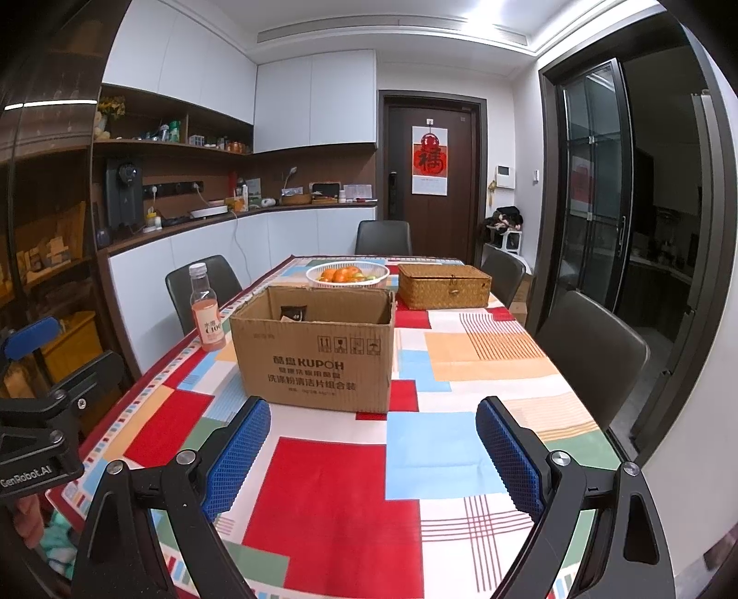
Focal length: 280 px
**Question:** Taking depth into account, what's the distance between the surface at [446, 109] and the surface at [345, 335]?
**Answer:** 8.9 ft

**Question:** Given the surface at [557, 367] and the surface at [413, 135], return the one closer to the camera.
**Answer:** the surface at [557, 367]

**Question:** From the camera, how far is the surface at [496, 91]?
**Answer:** 5.9 ft

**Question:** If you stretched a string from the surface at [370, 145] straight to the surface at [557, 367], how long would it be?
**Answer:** 7.0 ft

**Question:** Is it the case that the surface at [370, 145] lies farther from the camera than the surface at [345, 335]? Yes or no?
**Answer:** yes

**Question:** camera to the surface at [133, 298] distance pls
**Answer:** 2.8 ft

